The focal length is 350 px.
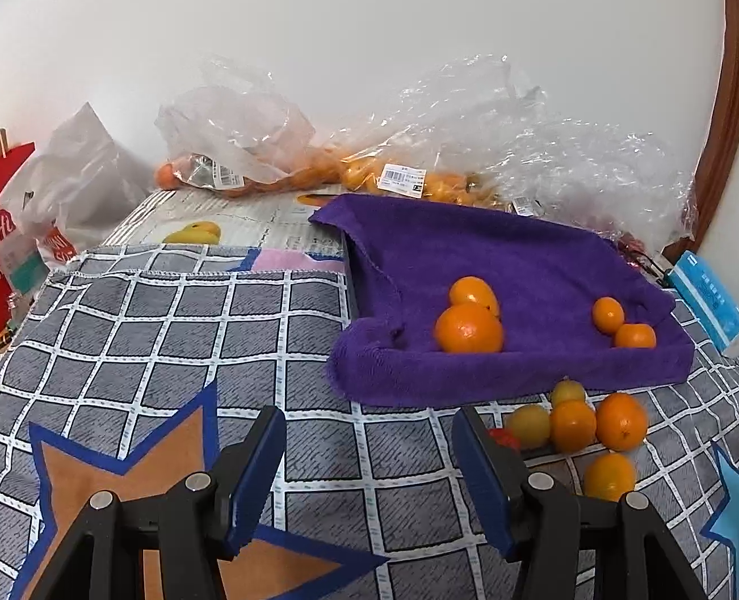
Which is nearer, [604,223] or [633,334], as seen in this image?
[633,334]

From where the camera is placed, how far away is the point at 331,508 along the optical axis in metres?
0.136

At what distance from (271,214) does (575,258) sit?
1.156ft

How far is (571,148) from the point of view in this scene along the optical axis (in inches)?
14.21

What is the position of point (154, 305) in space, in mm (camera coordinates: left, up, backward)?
(159, -2, -223)

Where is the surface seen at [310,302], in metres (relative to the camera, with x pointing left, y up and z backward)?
(0.041, -0.002, -0.239)

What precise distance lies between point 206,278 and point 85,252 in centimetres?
14.2

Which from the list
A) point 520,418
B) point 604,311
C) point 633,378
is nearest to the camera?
point 520,418

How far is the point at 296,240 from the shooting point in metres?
0.315

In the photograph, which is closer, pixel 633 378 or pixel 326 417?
pixel 326 417

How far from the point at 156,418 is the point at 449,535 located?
16.0 cm

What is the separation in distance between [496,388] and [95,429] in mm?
231

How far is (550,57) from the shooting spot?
1.238 ft

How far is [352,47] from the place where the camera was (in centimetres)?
38.5

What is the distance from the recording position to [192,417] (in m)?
0.159

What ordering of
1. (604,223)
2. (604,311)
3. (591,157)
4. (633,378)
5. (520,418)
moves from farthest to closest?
(604,223), (591,157), (604,311), (633,378), (520,418)

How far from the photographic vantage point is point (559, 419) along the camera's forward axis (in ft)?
0.552

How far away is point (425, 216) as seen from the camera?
33.8 cm

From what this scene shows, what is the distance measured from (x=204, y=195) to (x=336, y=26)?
0.946ft

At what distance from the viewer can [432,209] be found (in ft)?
1.112

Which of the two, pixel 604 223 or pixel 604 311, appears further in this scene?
pixel 604 223

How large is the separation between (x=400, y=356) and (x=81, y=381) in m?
0.196

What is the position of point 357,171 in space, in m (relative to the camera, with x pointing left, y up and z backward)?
(0.015, 0.163, -0.421)
